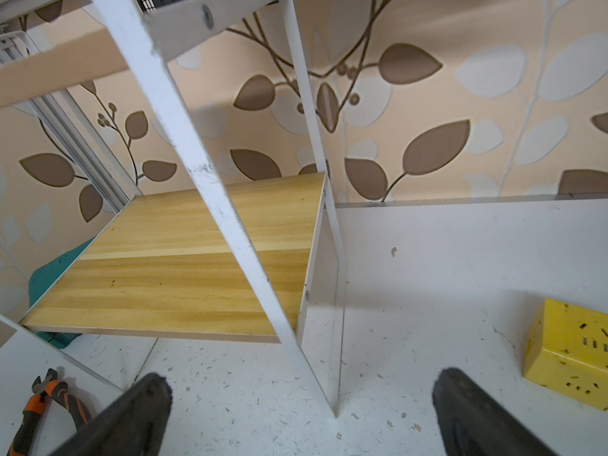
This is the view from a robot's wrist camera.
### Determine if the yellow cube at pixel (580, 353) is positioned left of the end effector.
no

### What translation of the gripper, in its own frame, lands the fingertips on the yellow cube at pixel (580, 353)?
right 23.9 cm; down 10.2 cm; forward 10.5 cm

